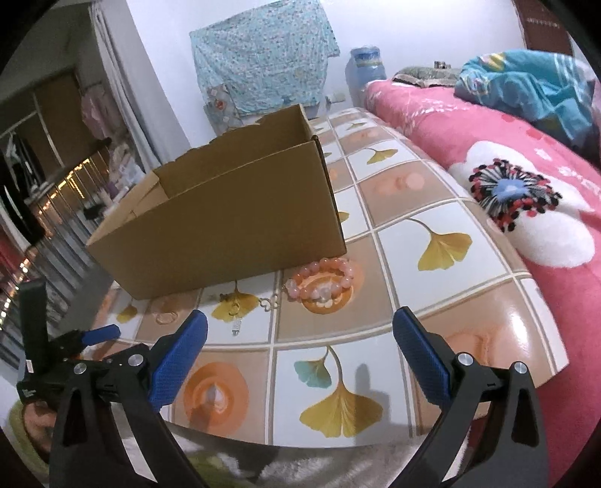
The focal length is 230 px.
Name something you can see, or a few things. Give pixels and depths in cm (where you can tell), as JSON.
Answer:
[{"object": "open cardboard box", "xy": [225, 222], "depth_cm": 18.4}, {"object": "table", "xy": [443, 300], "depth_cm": 13.3}, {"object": "pink beaded bracelet", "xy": [321, 279]}, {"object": "gold ring", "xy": [236, 308]}]

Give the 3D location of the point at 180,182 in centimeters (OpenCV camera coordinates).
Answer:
(-21.6, -12.3, 37.8)

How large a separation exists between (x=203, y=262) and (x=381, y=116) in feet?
2.14

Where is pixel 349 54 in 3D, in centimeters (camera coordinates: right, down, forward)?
(47.0, -172.2, 146.8)

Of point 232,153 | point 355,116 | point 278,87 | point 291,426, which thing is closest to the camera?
point 291,426

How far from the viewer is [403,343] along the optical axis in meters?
0.09

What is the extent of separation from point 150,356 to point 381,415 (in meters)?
0.13

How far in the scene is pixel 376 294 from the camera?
170 millimetres

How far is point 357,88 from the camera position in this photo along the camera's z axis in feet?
5.55

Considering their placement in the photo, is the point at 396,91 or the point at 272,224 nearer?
the point at 272,224

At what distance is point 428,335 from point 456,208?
0.15 metres

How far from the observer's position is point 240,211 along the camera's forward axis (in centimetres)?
17.8

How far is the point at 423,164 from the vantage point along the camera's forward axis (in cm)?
24.7

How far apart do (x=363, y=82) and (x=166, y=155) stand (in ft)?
5.94

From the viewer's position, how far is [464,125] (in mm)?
272

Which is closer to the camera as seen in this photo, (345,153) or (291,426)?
(291,426)

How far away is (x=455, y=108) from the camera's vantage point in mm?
354

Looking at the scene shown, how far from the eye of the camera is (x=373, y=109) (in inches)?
25.77
